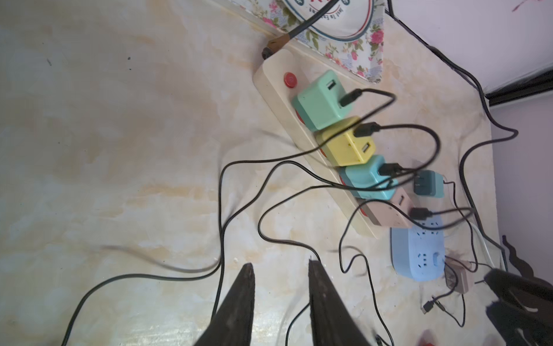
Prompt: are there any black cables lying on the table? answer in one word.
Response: yes

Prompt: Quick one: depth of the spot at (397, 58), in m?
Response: 0.361 meters

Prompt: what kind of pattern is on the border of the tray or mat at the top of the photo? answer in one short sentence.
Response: it has a floral pattern with pink flowers.

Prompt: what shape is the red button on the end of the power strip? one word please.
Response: round

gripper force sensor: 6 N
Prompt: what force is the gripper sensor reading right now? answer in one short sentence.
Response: the gripper force sensor reads 6 N.

